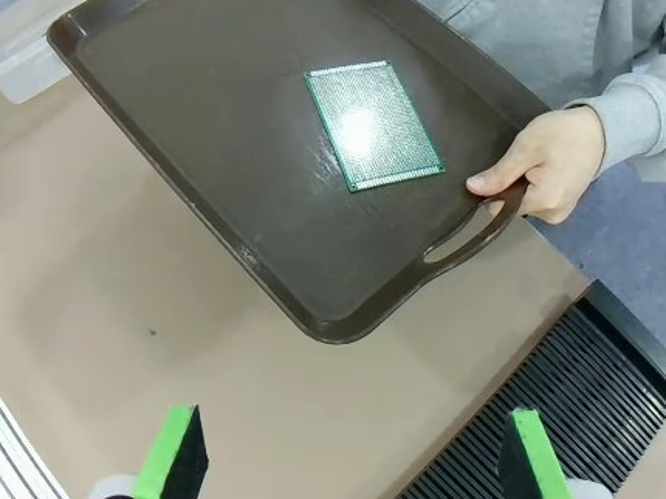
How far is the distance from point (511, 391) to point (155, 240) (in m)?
0.42

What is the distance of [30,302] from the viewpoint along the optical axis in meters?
0.57

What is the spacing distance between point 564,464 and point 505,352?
140mm

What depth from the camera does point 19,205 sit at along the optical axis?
61.8cm

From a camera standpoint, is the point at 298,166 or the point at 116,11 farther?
the point at 116,11

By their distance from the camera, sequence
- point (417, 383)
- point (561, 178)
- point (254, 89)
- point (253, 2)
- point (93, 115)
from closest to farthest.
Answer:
point (561, 178), point (254, 89), point (253, 2), point (417, 383), point (93, 115)

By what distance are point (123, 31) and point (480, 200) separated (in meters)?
0.37

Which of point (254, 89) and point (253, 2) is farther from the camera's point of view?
point (253, 2)

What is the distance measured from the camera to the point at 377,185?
0.45 metres

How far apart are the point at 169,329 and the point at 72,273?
13.8 cm

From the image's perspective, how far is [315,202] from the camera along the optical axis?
441mm

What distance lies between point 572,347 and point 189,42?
0.51 meters

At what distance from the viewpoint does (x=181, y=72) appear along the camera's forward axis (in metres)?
0.48

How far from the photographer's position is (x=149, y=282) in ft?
1.94

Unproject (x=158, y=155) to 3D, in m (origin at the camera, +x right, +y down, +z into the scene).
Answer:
(-0.140, -0.076, 0.430)

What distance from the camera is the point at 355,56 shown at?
0.51 meters

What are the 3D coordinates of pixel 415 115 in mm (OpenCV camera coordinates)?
(74, -121, 488)

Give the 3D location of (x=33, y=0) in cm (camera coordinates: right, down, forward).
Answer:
(-47.5, -39.5, 73.3)

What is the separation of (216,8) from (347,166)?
0.735 ft

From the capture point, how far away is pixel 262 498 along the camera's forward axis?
51.0cm

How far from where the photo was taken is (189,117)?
46.0 centimetres

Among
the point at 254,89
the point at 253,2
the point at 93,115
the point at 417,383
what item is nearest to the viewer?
the point at 254,89
